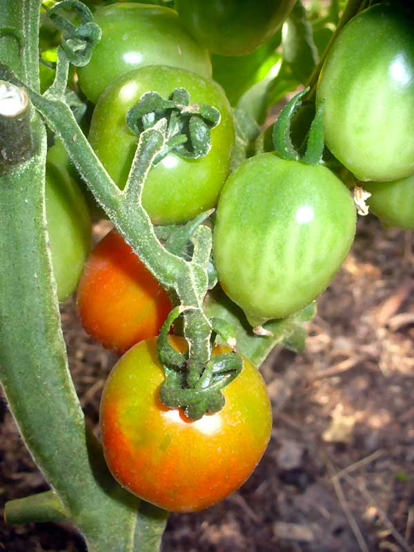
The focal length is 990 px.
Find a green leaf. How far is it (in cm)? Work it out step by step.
Location: (244, 331)
Opposite edges: (204, 310), (303, 341)
Size in pixels = sqrt((303 - 204)**2 + (341 - 310)**2) = 104 px
True size ~ 2.8 cm
Distance from the camera = focal length * true size / size in pixels = 990 * 2.8 / 104 = 26.7 cm
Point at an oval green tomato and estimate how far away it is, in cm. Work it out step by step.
Location: (281, 234)
Opposite edges: (252, 324), (301, 163)
Size in pixels = sqrt((301 - 252)**2 + (324 - 163)**2) = 168 px
True size ~ 3.9 cm
Distance from the camera = focal length * true size / size in pixels = 990 * 3.9 / 168 = 23.0 cm
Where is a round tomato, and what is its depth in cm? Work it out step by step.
Location: (177, 439)
Opposite edges: (100, 413), (261, 455)
Size in pixels = sqrt((261 - 100)**2 + (455 - 413)**2) = 166 px
True size ~ 3.9 cm
Distance from the camera = focal length * true size / size in pixels = 990 * 3.9 / 166 = 23.3 cm
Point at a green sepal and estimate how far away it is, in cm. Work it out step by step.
Location: (178, 123)
Opposite edges: (132, 107), (209, 135)
Size in pixels = sqrt((209 - 132)**2 + (135 - 107)**2) = 82 px
True size ~ 1.9 cm
Distance from the camera = focal length * true size / size in pixels = 990 * 1.9 / 82 = 22.9 cm
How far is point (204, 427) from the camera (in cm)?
22.7
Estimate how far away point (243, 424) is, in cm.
23.0
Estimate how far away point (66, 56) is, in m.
0.224
